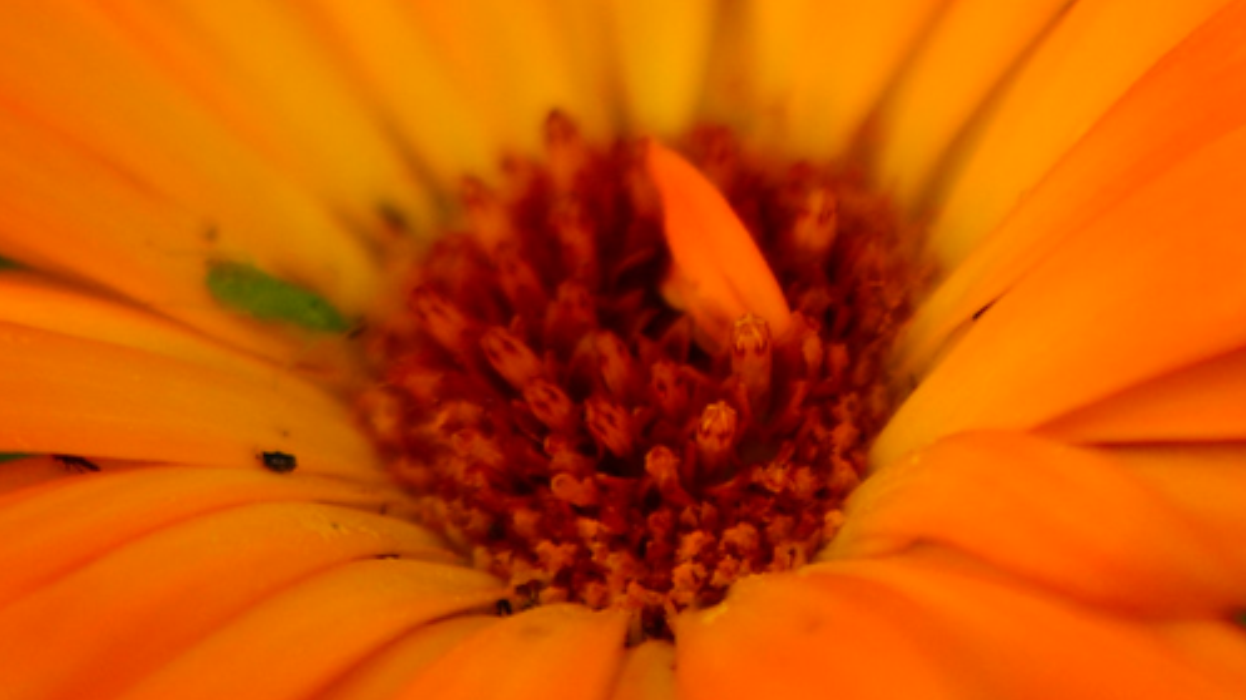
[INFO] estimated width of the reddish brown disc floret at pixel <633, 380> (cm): 1.2
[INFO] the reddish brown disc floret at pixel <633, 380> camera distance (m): 0.108
